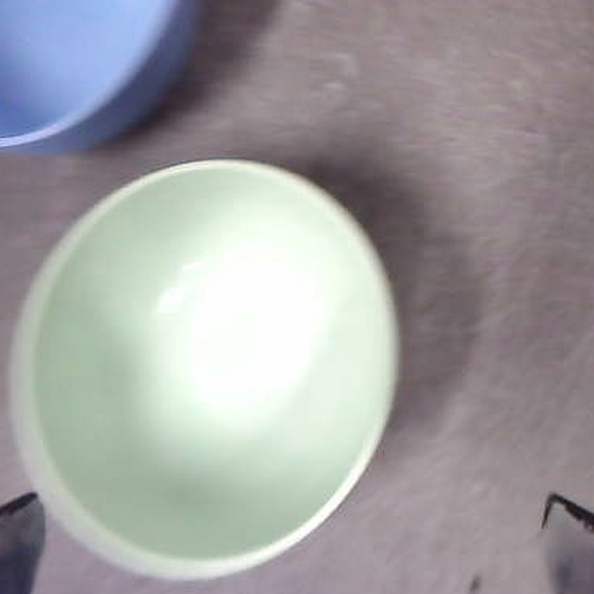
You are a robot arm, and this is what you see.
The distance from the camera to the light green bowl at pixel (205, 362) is 0.29 meters.
